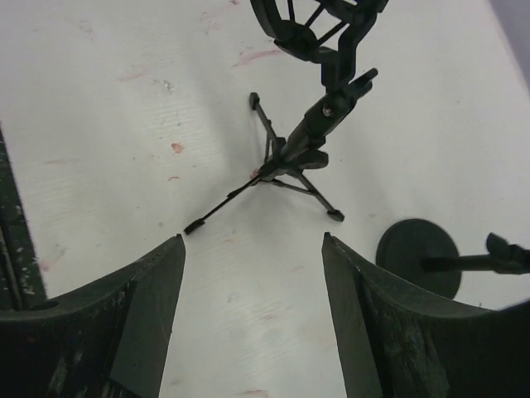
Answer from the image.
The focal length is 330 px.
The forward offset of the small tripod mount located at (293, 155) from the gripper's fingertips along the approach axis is 4.3 in.
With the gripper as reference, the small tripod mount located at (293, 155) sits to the right.
